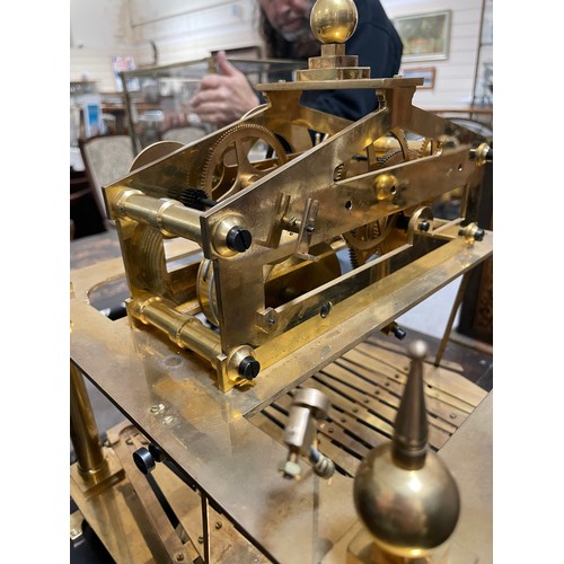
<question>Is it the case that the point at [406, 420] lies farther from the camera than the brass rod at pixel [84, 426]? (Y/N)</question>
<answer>N</answer>
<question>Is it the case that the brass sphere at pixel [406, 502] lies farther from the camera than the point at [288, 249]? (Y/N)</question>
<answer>N</answer>
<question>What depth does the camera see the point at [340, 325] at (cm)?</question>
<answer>about 38.3 centimetres</answer>
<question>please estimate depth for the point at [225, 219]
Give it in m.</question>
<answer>about 0.319 metres</answer>
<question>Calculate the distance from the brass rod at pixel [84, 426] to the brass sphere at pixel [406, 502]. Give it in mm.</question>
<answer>about 268 millimetres</answer>
